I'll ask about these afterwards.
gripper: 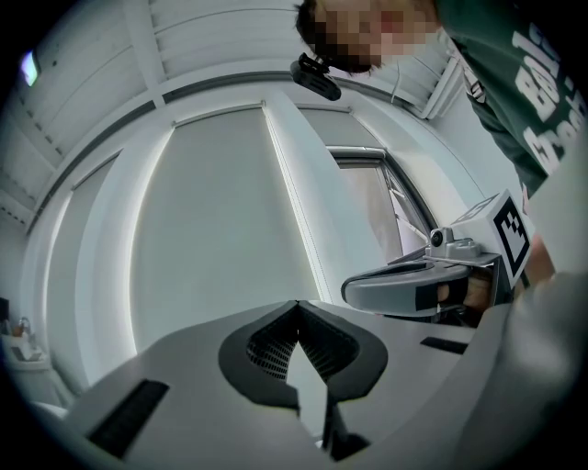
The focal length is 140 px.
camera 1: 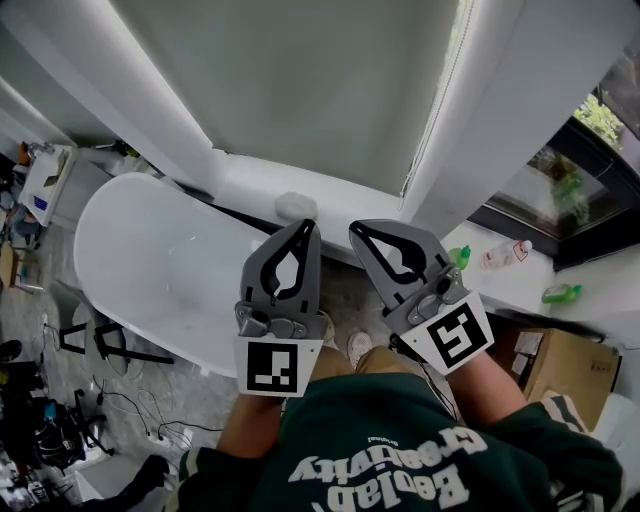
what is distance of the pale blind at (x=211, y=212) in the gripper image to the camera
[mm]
About 487 millimeters.
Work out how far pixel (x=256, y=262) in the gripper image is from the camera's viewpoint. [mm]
About 433 millimeters.
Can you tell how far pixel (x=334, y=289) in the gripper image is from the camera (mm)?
About 323 millimeters.
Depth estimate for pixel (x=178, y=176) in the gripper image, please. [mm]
About 545 millimeters.
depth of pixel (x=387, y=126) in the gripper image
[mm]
About 740 millimeters.
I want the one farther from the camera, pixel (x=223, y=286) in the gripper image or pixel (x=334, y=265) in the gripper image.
Pixel (x=223, y=286) in the gripper image.
